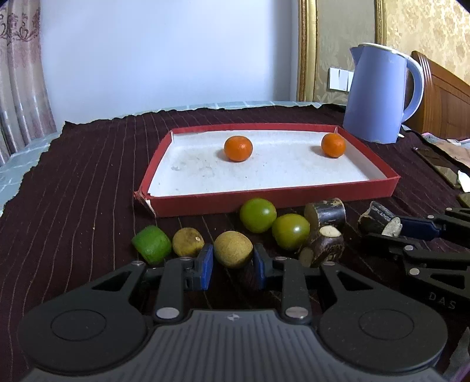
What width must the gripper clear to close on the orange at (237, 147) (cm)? 4.2
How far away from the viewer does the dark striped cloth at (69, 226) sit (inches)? 8.4
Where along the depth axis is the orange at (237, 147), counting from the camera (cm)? 31.3
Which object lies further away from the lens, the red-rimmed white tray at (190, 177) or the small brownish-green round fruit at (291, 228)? red-rimmed white tray
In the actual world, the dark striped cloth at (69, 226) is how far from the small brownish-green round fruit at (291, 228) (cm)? 25.3
